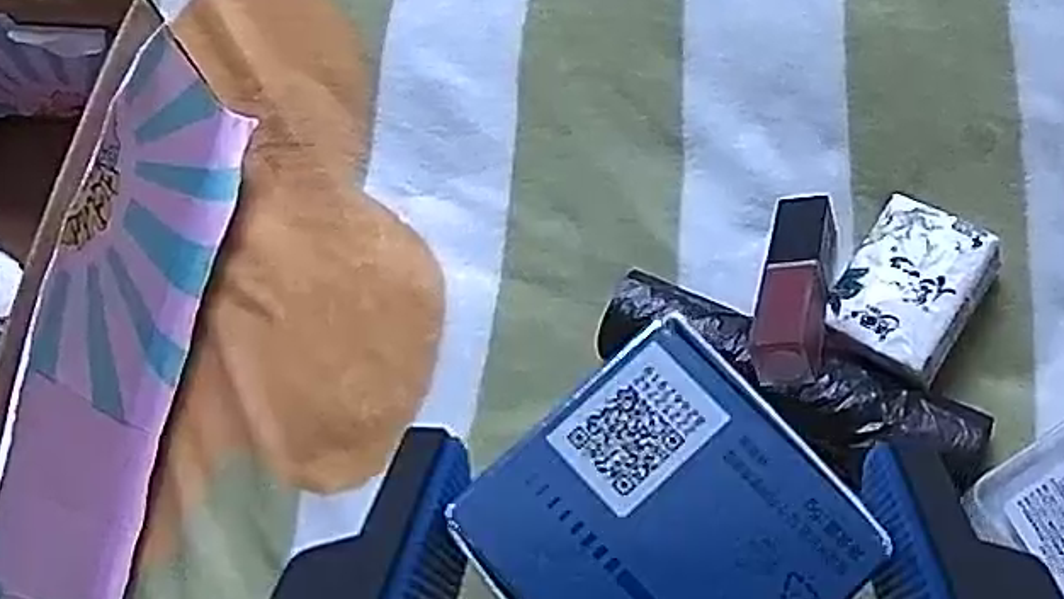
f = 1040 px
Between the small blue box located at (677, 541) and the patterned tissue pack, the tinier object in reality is the small blue box.
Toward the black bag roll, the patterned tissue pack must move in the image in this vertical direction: down.
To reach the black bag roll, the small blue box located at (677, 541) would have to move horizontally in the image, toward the right.
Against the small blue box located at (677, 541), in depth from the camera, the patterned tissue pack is farther.
